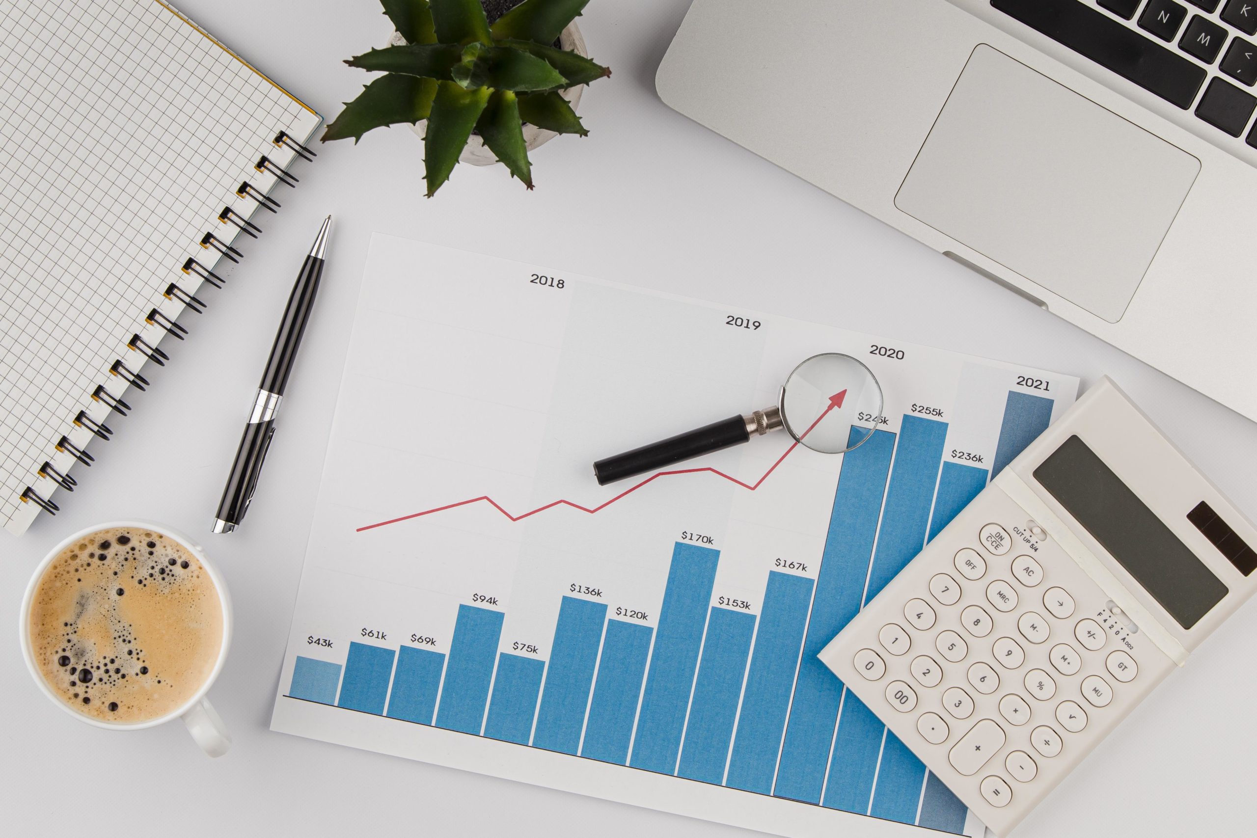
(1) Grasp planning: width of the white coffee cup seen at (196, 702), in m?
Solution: 0.078 m.
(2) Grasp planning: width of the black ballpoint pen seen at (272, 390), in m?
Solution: 0.010 m.
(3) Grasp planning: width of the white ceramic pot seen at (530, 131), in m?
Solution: 0.070 m.
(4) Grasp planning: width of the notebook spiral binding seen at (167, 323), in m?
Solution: 0.017 m.
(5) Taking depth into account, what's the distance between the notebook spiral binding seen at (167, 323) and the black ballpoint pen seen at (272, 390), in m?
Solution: 0.051 m.
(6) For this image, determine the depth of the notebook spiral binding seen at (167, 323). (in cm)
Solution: 44.2 cm.
